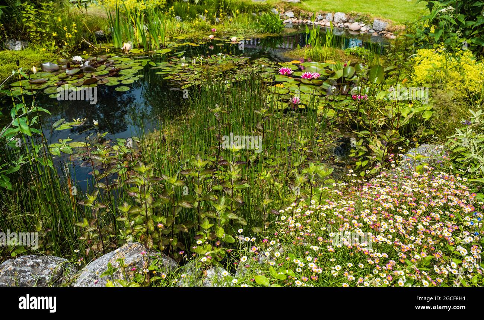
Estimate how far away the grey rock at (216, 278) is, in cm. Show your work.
Edges: (204, 277), (233, 277)
True size ≈ 16.4 cm
Size in pixels = 233 − 204 = 29 px
Focal length ≈ 320 px
Distance from the camera = focal length × true size ÷ size in pixels = 320 × 16.4 ÷ 29 = 181.0 cm
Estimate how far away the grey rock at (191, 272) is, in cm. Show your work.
Edges: (176, 283), (201, 283)
True size ≈ 14.5 cm
Size in pixels = 201 − 176 = 25 px
Distance from the camera = focal length × true size ÷ size in pixels = 320 × 14.5 ÷ 25 = 185.6 cm
